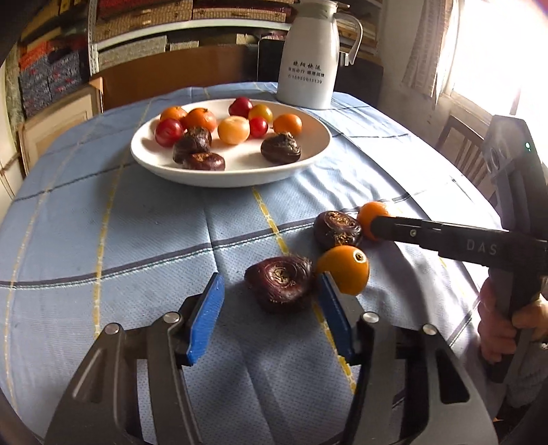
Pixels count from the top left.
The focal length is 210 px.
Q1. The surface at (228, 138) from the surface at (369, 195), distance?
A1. 18.2 cm

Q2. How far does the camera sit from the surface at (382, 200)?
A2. 22.1 cm

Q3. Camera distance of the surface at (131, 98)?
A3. 77.8 cm

